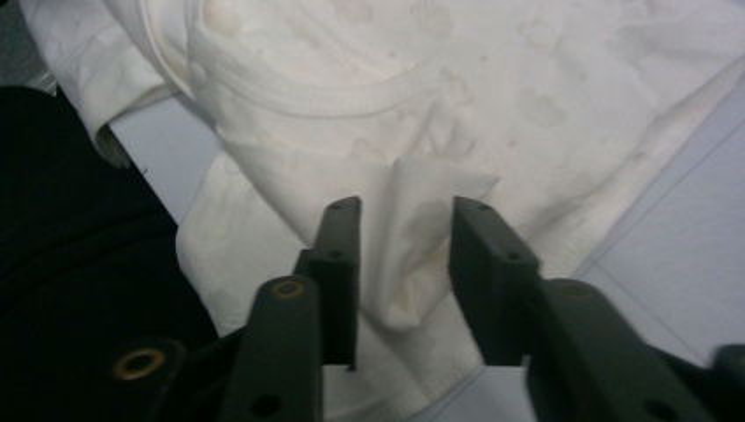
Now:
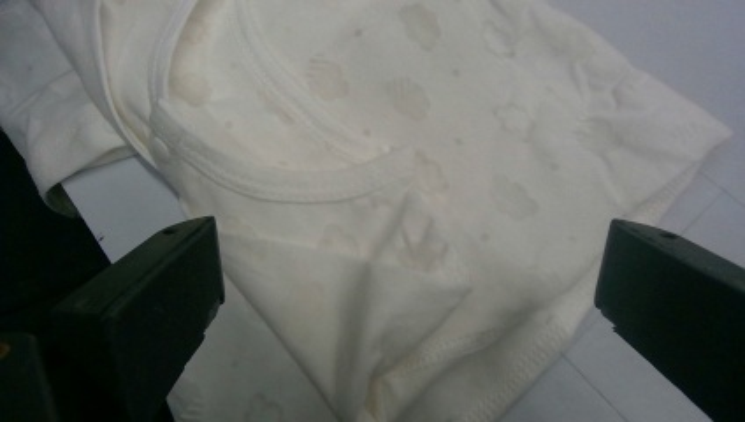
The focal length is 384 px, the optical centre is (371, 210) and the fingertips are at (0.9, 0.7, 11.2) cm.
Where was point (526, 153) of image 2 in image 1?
[553, 67]
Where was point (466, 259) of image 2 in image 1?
[494, 162]
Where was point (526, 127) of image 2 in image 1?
[552, 41]
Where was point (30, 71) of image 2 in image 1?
[78, 26]
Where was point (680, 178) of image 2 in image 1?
[722, 77]
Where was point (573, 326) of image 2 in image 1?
[605, 228]
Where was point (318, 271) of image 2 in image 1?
[347, 179]
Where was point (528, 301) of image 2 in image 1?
[557, 197]
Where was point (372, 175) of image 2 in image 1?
[399, 87]
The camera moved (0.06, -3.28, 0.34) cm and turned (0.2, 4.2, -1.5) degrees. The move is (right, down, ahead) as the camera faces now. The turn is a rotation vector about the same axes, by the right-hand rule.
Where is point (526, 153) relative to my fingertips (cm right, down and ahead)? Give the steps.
Same point in image 1: (553, 67)
Lens distortion: small
Corrected for the turn = (553, 67) rotated by (-0.2, -4.2, 1.5) degrees = (523, 77)
Parallax in y = 77 - 153 = -76 px
Pixels from centre = 77 - 210 = -133 px
Depth = (focal length * move down - pixels from centre * move ahead) / parallax = (384 * (-3.28) - (-133) * 0.34) / (-76) = (-1259.52 - (-45.22)) / (-76) = -1214.3 / (-76) = 16.0 cm
Right of the camera = (x - centre x) * depth / focal length = (526 - 371) * 16.0 / 384 = 6.5 cm
Down from the camera = (y - centre y) * depth / focal length = (153 - 210) * 16.0 / 384 = -2.4 cm
Offset = (right, down, depth) - fingertips = (6.5, -2.4, 16.0) - (0.9, 0.7, 11.2) = (5.6, -3.1, 4.8) cm
Is that point where the fingertips would close? no
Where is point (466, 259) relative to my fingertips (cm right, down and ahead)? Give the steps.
Same point in image 1: (494, 162)
Lens distortion: small
Corrected for the turn = (494, 162) rotated by (-0.2, -4.2, 1.5) degrees = (465, 167)
Parallax in y = 167 - 259 = -92 px
Pixels from centre = 167 - 210 = -43 px
Depth = (focal length * move down - pixels from centre * move ahead) / parallax = (384 * (-3.28) - (-43) * 0.34) / (-92) = (-1259.52 - (-14.62)) / (-92) = -1244.9 / (-92) = 13.5 cm
Right of the camera = (x - centre x) * depth / focal length = (466 - 371) * 13.5 / 384 = 3.3 cm
Down from the camera = (y - centre y) * depth / focal length = (259 - 210) * 13.5 / 384 = 1.7 cm
Offset = (right, down, depth) - fingertips = (3.3, 1.7, 13.5) - (0.9, 0.7, 11.2) = (2.4, 1.0, 2.3) cm
Is that point where the fingertips would close? no
